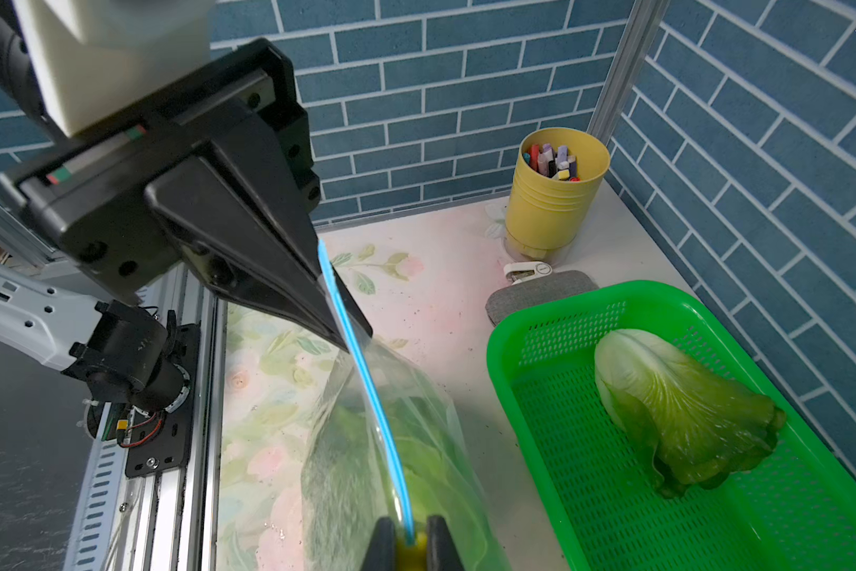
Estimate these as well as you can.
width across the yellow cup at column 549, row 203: 4.2 in
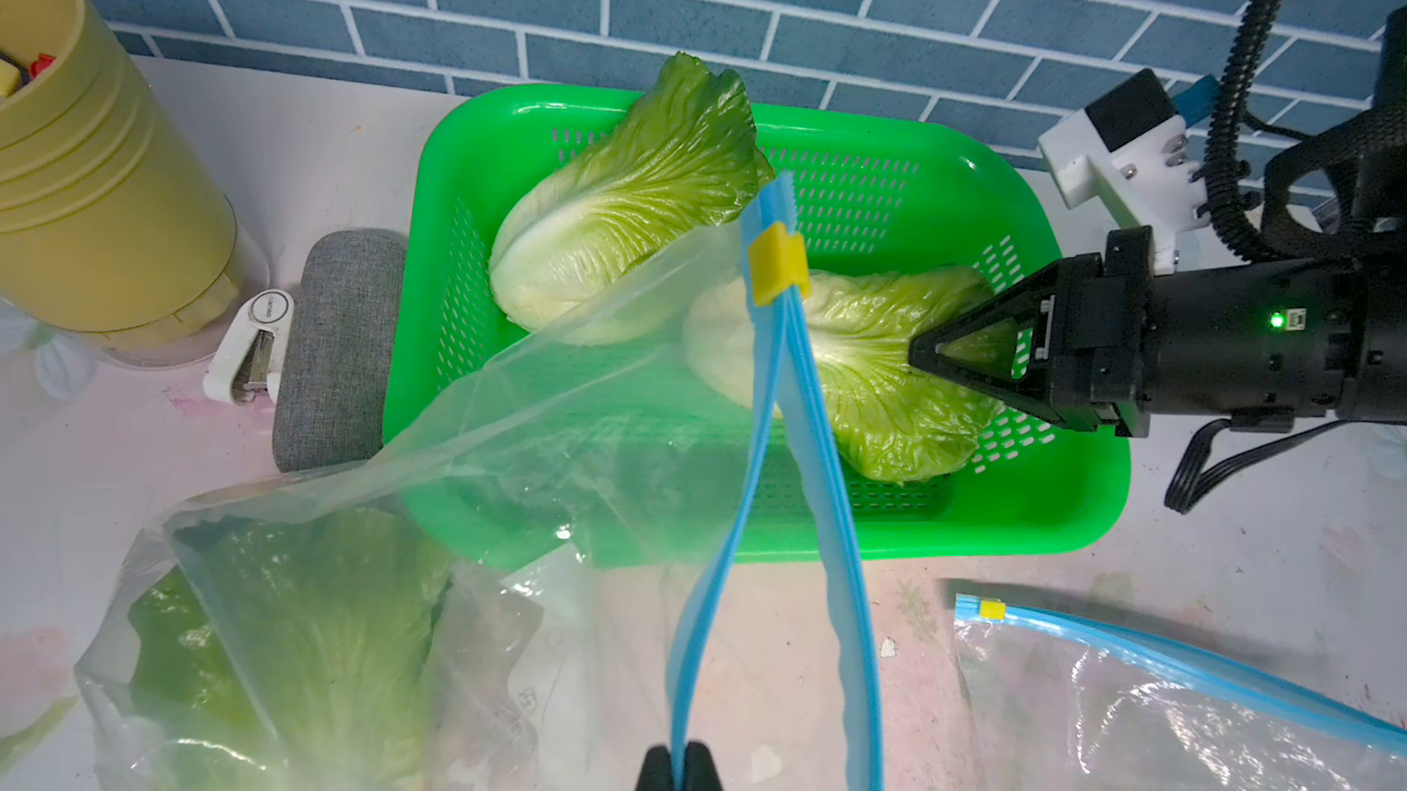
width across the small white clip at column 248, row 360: 1.5 in
